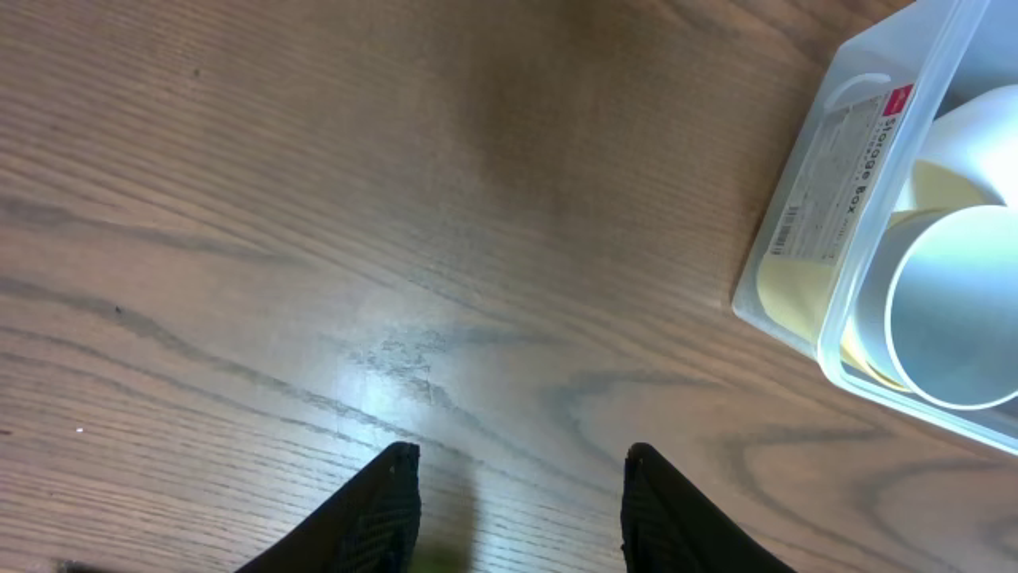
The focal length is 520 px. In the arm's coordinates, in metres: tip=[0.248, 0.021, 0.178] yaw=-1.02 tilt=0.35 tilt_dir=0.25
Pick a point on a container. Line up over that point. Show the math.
Container: at (934, 56)
Spot straight below the gripper: (472, 309)
Offset right in the image ≈ 0.169 m
Offset up in the image ≈ 0.111 m
Image right, in the arm's axes = (cos(yaw), sin(yaw)) = (cos(-1.02), sin(-1.02)) = (0.523, -0.852)
Image up, in the arm's axes = (-sin(yaw), cos(yaw)) = (0.852, 0.523)
Move = offset right × image right + offset up × image up = 0.169 × (0.523, -0.852) + 0.111 × (0.852, 0.523) = (0.183, -0.086) m
Goal = tip + move = (0.248, 0.021) + (0.183, -0.086) = (0.431, -0.065) m
Length of the move = √(0.183² + (-0.086)²) = 0.202 m
Lined up to begin with (within 0.02 m)? 0.202 ≥ 0.02, so no
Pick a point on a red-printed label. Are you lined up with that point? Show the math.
Red-printed label: at (899, 96)
Spot straight below the gripper: (472, 309)
Offset right in the image ≈ 0.168 m
Offset up in the image ≈ 0.100 m
Image right, in the arm's axes = (cos(yaw), sin(yaw)) = (cos(-1.02), sin(-1.02)) = (0.523, -0.852)
Image up, in the arm's axes = (-sin(yaw), cos(yaw)) = (0.852, 0.523)
Move = offset right × image right + offset up × image up = 0.168 × (0.523, -0.852) + 0.100 × (0.852, 0.523) = (0.173, -0.091) m
Goal = tip + move = (0.248, 0.021) + (0.173, -0.091) = (0.421, -0.070) m
Length of the move = √(0.173² + (-0.091)²) = 0.195 m
Lined up (within 0.02 m)? 0.195 ≥ 0.02, so no
